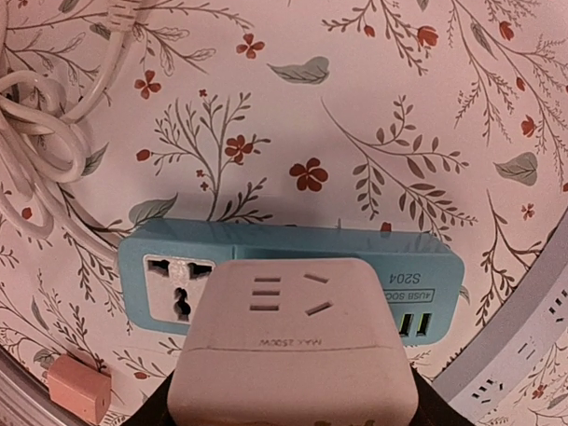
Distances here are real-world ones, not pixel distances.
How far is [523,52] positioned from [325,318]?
178 millimetres

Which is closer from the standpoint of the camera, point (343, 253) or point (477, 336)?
point (343, 253)

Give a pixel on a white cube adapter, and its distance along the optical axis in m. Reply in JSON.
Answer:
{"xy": [292, 345], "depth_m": 0.069}

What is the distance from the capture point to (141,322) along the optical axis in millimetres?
139

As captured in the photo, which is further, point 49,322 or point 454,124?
point 49,322

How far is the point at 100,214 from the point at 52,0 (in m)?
0.140

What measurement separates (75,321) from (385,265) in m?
0.200

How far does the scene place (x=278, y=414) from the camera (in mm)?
57

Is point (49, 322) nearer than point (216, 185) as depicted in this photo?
No

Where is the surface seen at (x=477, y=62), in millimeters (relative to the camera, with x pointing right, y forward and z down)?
(101, 132, -78)

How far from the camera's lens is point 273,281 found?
0.304 feet

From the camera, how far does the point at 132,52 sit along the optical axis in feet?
0.450

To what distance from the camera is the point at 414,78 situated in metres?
0.137

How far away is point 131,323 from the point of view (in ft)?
0.574

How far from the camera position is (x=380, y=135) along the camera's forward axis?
0.144 metres

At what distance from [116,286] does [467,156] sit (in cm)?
21.0

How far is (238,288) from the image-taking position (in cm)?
8.9

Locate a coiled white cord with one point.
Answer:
[35,144]

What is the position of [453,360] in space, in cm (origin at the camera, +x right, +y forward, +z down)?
(11.2, 17.5, 9.8)
